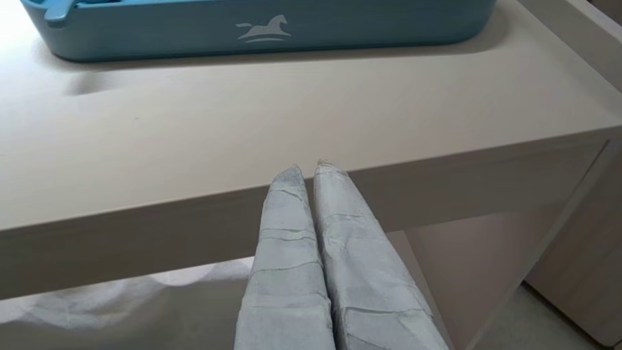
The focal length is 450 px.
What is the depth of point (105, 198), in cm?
28.4
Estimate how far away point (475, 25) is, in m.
0.364
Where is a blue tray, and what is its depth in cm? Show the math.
Pixel: (202, 3)
Edges: (24, 6), (492, 6)
Apparent size = 492 - 24 = 468 px
Actual size: about 37.7 cm
Depth = focal length * actual size / apparent size = 450 * 37.7 / 468 = 36.2 cm
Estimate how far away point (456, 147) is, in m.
0.295
